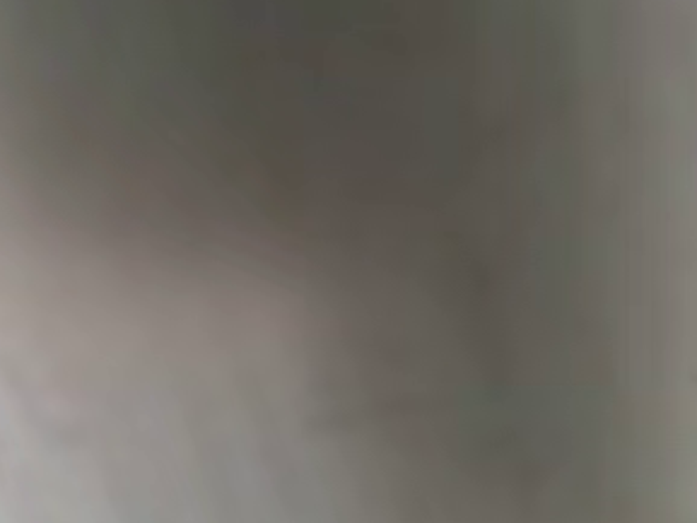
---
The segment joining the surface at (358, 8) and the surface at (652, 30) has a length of 1.7 centimetres.
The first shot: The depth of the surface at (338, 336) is 5.5 centimetres.
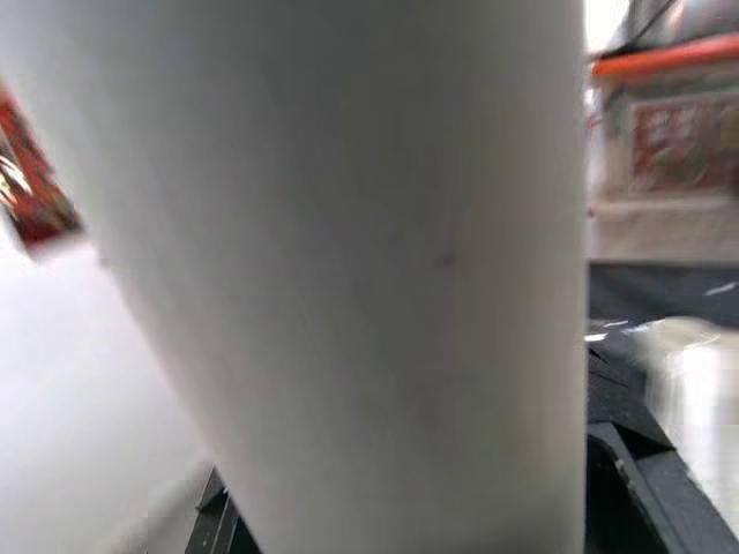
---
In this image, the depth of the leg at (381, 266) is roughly 4.7 centimetres.
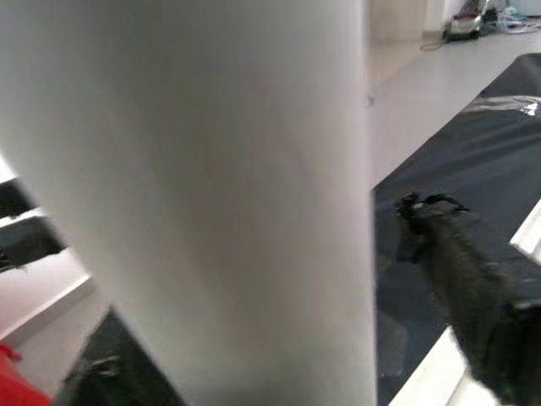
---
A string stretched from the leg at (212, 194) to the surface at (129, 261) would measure 1.9 centimetres.
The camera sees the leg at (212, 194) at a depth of 4.8 centimetres.
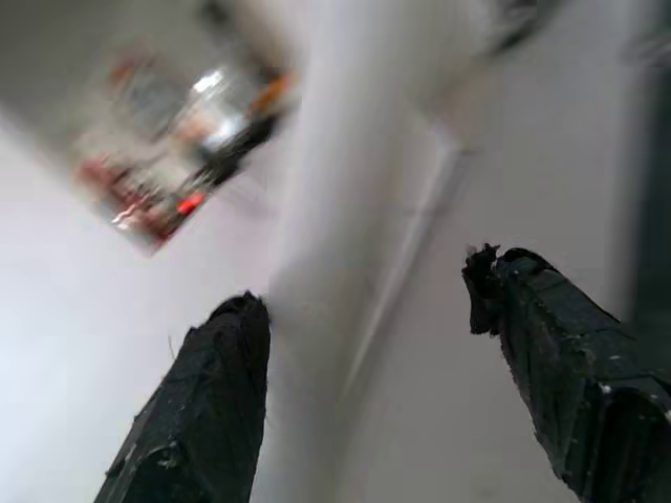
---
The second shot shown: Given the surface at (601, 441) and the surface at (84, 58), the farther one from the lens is the surface at (601, 441).
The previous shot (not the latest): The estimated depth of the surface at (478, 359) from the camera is 6.6 centimetres.
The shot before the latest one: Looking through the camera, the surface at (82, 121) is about 4.4 centimetres away.
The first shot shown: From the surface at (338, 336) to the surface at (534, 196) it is 1.3 centimetres.
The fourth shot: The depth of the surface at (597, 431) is 6.3 centimetres.
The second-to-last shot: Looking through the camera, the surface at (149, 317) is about 6.2 centimetres away.
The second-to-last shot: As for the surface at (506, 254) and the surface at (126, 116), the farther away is the surface at (506, 254).
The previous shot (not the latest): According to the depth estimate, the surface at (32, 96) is 4.3 centimetres from the camera.
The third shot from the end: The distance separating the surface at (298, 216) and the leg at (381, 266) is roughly 0.9 centimetres.
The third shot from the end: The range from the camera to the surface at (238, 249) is 4.7 centimetres.
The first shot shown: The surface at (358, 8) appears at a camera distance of 4.8 centimetres.
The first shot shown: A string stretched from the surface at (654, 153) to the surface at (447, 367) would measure 1.7 centimetres.
